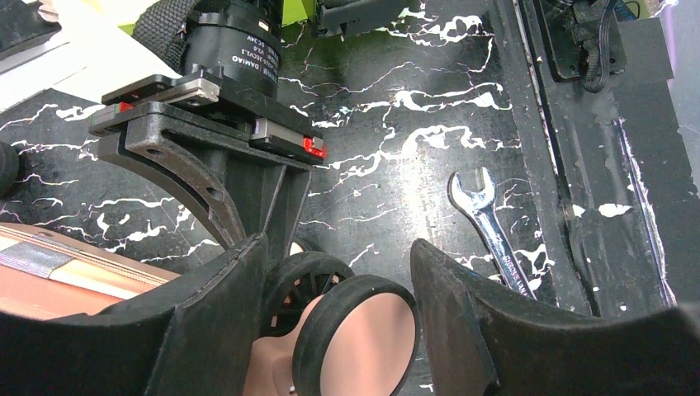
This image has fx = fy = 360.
estimated depth of pixel (513,315): 3 inches
measured depth of pixel (248,280): 5 inches
pixel (589,160) depth estimate: 13 inches
